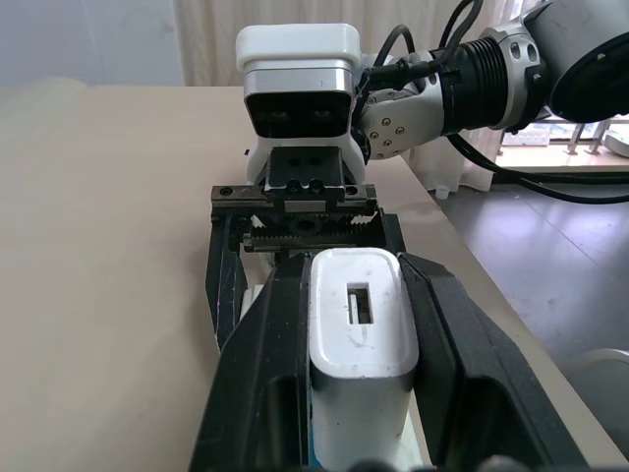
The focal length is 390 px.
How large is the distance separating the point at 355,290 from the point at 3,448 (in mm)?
151

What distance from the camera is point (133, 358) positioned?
174 mm

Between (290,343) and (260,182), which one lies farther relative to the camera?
(260,182)

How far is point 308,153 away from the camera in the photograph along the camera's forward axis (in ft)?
0.608

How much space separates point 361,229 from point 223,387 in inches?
5.72

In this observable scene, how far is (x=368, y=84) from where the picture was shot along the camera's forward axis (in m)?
0.180

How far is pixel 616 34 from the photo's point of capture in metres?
0.209

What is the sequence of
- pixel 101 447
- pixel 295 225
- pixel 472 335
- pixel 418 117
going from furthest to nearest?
1. pixel 418 117
2. pixel 295 225
3. pixel 101 447
4. pixel 472 335

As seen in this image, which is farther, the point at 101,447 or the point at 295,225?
the point at 295,225

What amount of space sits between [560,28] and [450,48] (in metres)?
0.066

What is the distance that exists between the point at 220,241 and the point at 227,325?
0.040 m

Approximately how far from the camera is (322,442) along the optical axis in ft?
0.284

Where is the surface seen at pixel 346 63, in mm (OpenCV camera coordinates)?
(12, -67, 146)

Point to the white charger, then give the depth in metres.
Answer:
(359, 364), 0.073 metres

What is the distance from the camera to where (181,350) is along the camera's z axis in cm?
17.5

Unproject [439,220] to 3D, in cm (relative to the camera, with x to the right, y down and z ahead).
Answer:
(9.0, -1.3, 27.8)

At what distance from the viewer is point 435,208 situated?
292 millimetres

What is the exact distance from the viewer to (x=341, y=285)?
8.7 centimetres
